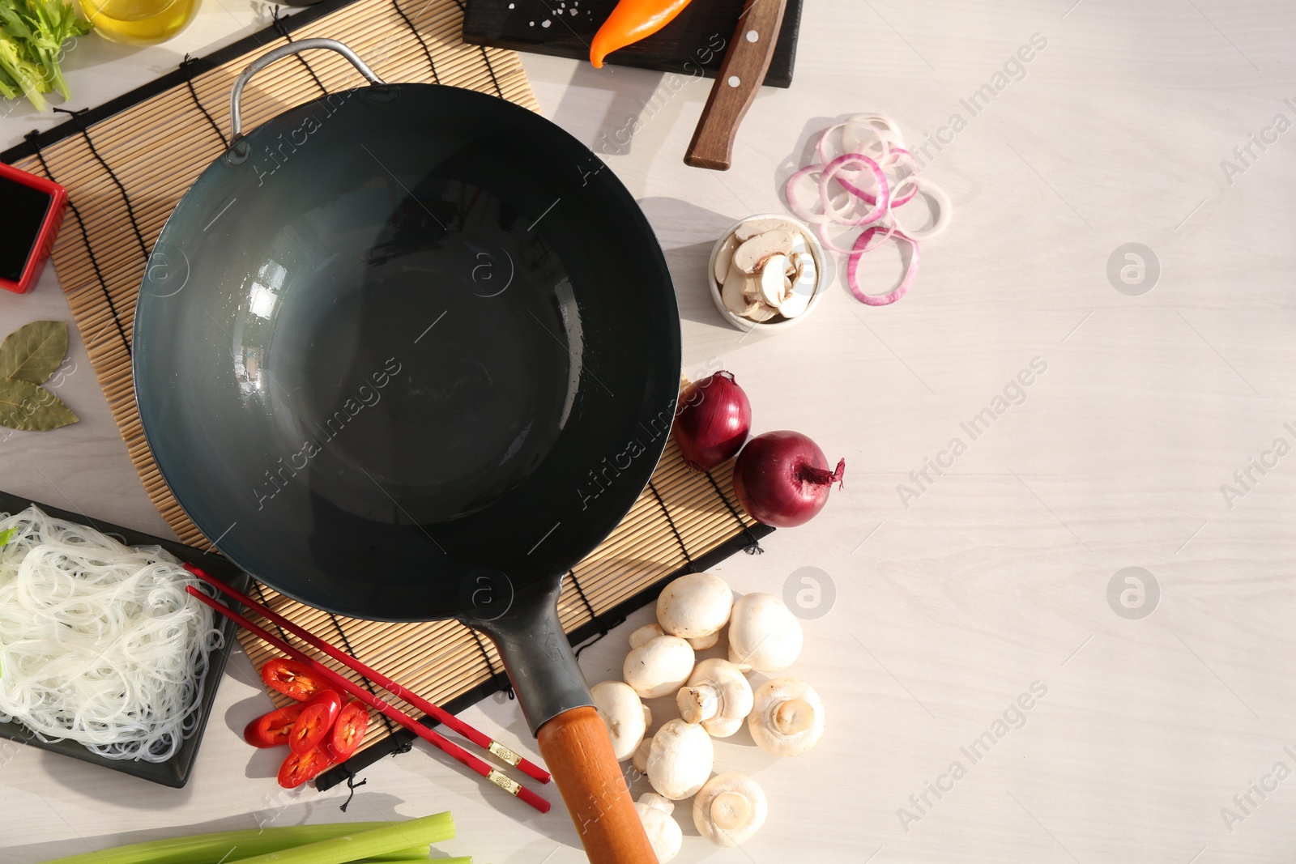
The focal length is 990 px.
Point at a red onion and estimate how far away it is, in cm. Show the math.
Location: (783, 478)
Opposite edges: (734, 478), (840, 479)
Size in the image = √((840 − 734)² + (479 − 478)²) = 106 px
Real size ≈ 6.1 cm
Distance from the camera = focal length × real size ÷ size in the image = 990 × 6.1 ÷ 106 = 57.0 cm
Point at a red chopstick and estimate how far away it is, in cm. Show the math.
Location: (381, 680)
Opposite edges: (187, 563), (547, 779)
Size in the image = √((547 − 187)² + (779 − 563)²) = 420 px
Real size ≈ 24.2 cm
Distance from the camera = focal length × real size ÷ size in the image = 990 × 24.2 ÷ 420 = 57.0 cm
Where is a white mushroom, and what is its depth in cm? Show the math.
Location: (762, 634)
Opposite edges: (753, 593), (771, 671)
Size in the image = √((771 − 753)² + (671 − 593)²) = 80 px
Real size ≈ 4.7 cm
Distance from the camera = focal length × real size ÷ size in the image = 990 × 4.7 ÷ 80 = 58.2 cm
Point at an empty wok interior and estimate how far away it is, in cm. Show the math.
Location: (407, 349)
Opposite edges: (142, 410), (667, 291)
Size in the image = √((667 − 142)² + (410 − 291)²) = 538 px
Real size ≈ 29.3 cm
Distance from the camera = focal length × real size ÷ size in the image = 990 × 29.3 ÷ 538 = 53.9 cm
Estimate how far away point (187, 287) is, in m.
0.507
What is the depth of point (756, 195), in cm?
62.5
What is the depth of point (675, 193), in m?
0.618
